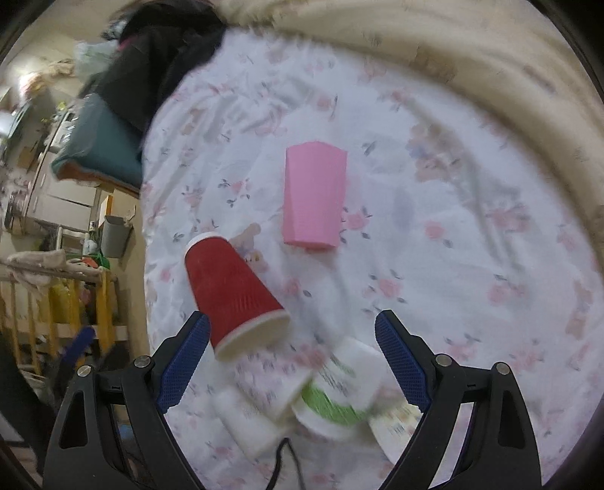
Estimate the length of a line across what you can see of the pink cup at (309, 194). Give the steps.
Actual size ≈ 5.7 cm
Edges: (284, 193), (344, 196)
Apparent size = √((344 − 284)² + (196 − 193)²) = 60 px
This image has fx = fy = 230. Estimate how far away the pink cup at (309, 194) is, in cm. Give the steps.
Depth = focal length × actual size ÷ apparent size = 230 × 5.7 ÷ 60 = 21.9 cm
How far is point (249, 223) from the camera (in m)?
0.281
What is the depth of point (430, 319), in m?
0.189
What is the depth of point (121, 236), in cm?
121.0
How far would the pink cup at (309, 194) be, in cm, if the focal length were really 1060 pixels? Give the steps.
Depth = focal length × actual size ÷ apparent size = 1060 × 5.7 ÷ 60 = 100.7 cm
